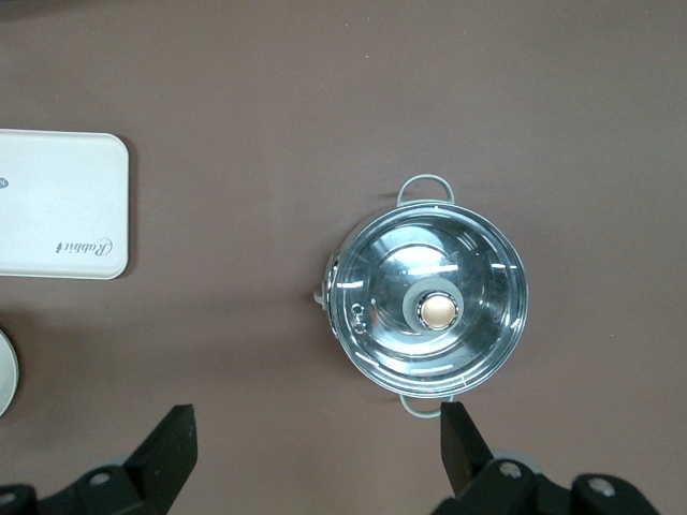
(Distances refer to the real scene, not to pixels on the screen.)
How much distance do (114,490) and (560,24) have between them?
0.76 metres

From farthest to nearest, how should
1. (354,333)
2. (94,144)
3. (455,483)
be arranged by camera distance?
(94,144), (354,333), (455,483)

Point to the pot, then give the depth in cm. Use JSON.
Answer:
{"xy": [427, 312], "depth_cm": 46.6}

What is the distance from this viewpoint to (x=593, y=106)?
62.2 cm

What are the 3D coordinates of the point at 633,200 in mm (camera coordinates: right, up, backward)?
(442, 91, -632)

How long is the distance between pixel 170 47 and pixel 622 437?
930 millimetres

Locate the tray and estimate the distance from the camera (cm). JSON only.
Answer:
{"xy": [62, 204], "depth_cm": 62.5}

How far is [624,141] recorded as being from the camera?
2.052 ft

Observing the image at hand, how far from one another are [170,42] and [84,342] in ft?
1.58

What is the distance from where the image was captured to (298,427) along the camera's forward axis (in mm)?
662

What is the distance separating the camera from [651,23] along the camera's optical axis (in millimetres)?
612

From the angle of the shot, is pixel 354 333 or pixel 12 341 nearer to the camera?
pixel 354 333

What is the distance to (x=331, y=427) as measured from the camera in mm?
662

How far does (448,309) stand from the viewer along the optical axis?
0.47 m

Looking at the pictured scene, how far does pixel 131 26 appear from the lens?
61.4cm

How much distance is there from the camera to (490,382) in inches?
25.85

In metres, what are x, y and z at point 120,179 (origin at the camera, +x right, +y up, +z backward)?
(-0.341, 0.120, -0.624)

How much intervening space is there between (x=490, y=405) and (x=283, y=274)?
387mm

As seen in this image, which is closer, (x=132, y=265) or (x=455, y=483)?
(x=455, y=483)
